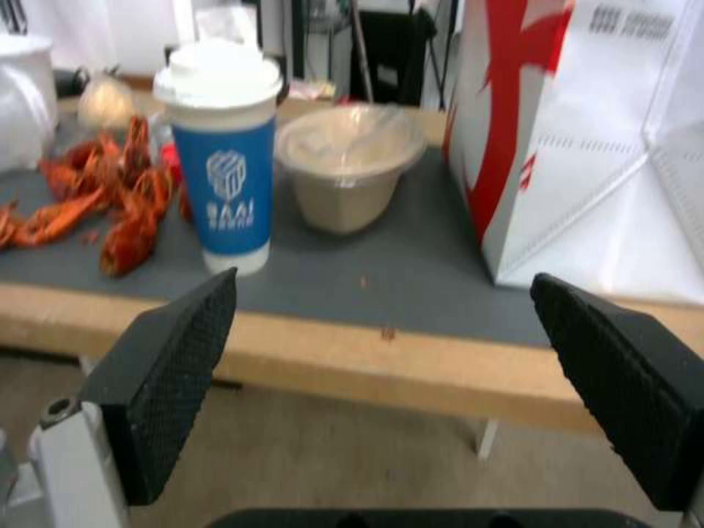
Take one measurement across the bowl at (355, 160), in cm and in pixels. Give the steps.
Actual size ≈ 14.8 cm
Opposite edges: (294, 189), (422, 130)
Size in pixels = √((422 − 294)² + (189 − 130)²) = 141 px
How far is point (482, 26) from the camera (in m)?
0.330
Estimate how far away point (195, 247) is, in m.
0.329
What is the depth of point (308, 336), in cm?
24.9
